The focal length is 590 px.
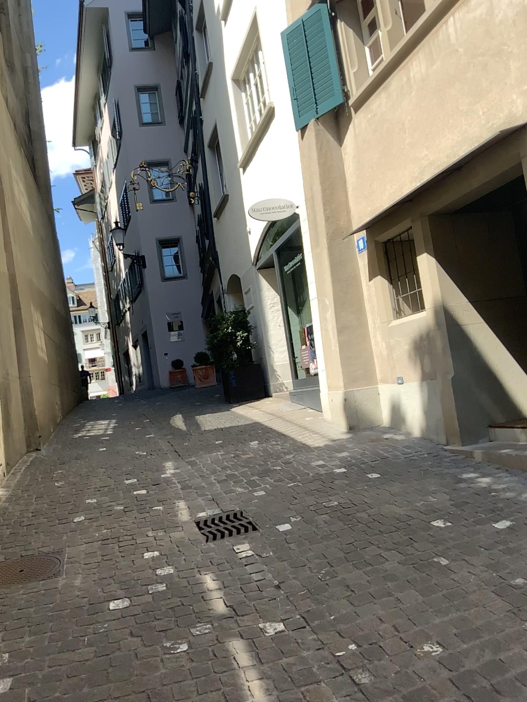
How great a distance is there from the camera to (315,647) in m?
2.49

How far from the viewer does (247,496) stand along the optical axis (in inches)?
182

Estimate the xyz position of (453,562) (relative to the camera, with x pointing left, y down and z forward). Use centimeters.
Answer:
(-98, 112, 306)

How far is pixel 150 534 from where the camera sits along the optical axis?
398cm

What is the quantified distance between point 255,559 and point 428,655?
1315mm

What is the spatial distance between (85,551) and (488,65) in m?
4.47

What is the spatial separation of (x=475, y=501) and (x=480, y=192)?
2.50 metres

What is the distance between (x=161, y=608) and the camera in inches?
114

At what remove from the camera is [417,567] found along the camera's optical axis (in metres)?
3.06

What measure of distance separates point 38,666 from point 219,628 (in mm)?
784

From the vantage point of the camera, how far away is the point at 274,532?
382 centimetres

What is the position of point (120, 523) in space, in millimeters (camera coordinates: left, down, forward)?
(1047, 1274, 4262)

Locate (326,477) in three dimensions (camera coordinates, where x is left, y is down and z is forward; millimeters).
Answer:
(-512, 1058, 4828)

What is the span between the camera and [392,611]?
268 cm

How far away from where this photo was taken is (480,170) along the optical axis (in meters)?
4.54

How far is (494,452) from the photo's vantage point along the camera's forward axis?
4.84 meters
